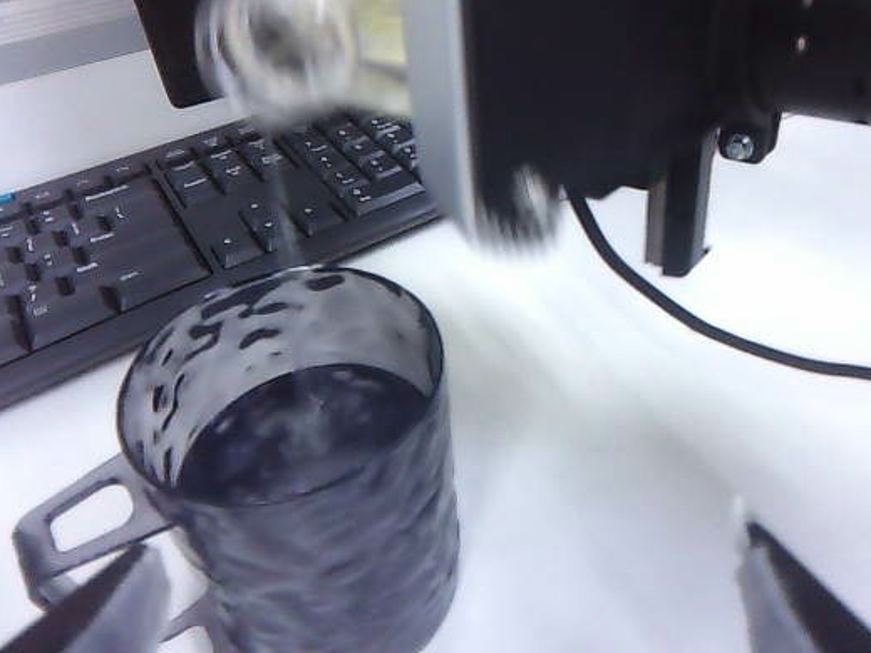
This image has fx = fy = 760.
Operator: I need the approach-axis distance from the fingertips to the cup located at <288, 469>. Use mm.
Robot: 108 millimeters.
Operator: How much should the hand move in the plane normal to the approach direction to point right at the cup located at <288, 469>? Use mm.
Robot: Left: 63 millimeters, then down: 93 millimeters.
